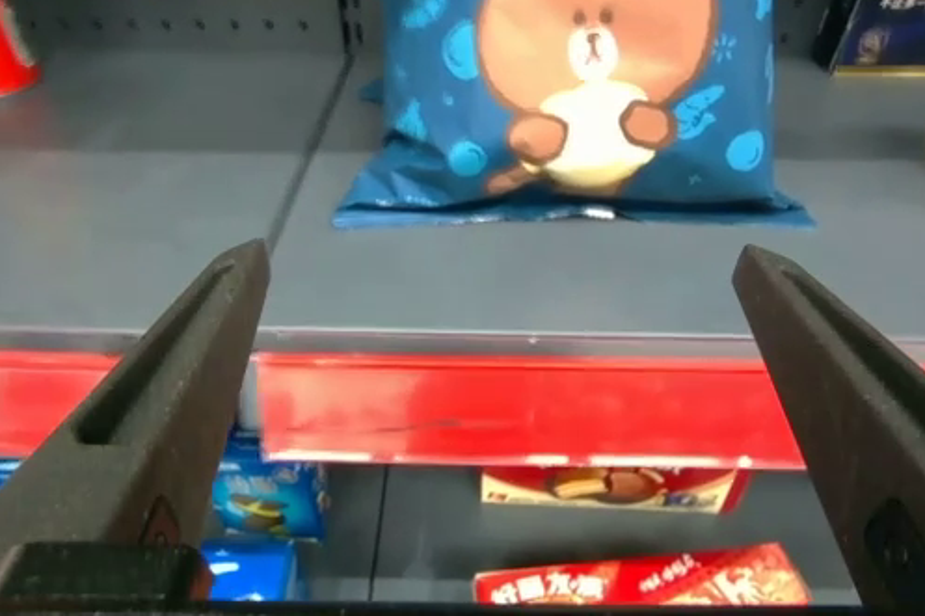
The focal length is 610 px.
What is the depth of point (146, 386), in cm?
8.4
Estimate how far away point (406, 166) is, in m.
0.242
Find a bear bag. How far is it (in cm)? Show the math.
Pixel: (568, 75)
Edge pixels: (384, 86), (773, 86)
Size in the image = 773 − 384 = 389 px
True size ≈ 14.7 cm
Distance = focal length × true size / size in the image = 610 × 14.7 / 389 = 23.1 cm
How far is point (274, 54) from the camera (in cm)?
40.2
